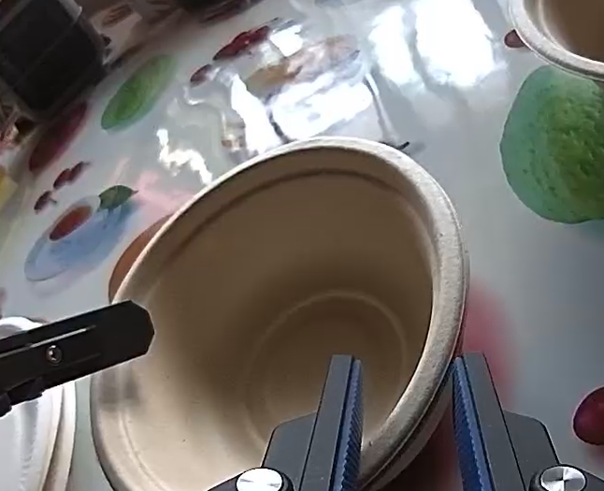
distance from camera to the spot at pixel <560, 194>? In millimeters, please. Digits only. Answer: 192
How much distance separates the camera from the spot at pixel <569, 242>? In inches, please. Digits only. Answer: 7.1
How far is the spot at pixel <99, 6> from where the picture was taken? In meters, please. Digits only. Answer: 0.819
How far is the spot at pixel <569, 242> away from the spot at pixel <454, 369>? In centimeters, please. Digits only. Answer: 9.4
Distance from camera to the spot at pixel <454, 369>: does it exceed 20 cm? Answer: no
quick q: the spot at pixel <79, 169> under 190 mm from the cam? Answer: no
